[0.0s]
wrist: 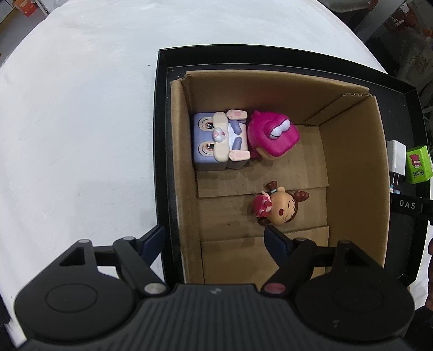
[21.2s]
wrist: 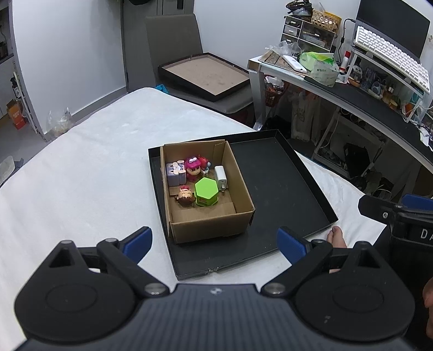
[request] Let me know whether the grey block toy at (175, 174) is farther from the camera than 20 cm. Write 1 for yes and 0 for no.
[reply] 1
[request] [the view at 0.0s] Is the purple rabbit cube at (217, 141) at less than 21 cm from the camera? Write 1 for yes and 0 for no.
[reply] 1
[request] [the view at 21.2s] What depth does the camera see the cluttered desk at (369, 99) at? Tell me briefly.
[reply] Estimated at 55.0 cm.
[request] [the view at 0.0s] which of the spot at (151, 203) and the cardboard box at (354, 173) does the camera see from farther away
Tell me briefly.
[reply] Farther: the spot at (151, 203)
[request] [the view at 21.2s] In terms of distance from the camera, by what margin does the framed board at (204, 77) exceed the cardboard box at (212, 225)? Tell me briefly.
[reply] Depth difference is 57.7 cm.
